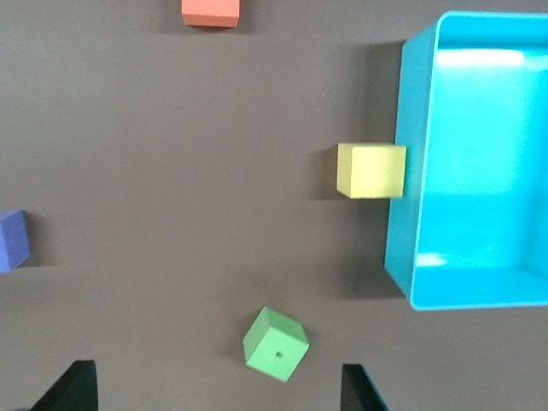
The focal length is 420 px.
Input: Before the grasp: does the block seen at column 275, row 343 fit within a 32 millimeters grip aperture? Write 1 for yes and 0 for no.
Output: 0
